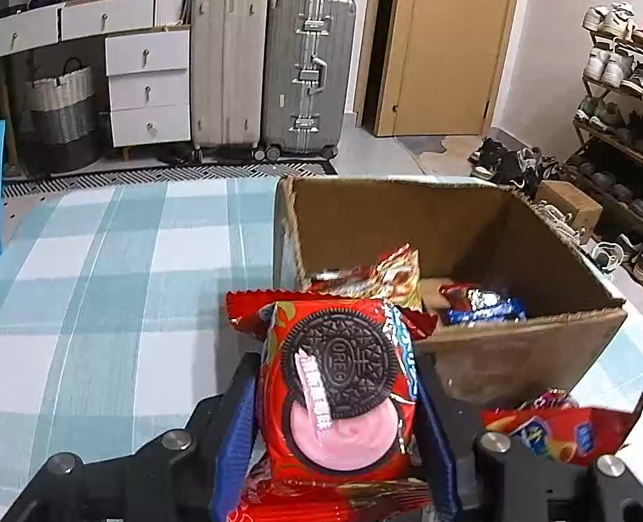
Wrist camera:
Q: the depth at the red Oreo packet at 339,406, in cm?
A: 9.6
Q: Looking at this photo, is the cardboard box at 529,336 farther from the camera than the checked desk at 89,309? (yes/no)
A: No
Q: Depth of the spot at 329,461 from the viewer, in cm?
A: 9.0
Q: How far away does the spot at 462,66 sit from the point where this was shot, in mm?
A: 2027
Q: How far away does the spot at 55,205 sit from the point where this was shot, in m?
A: 0.433
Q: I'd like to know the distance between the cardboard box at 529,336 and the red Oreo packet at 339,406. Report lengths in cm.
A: 13.2
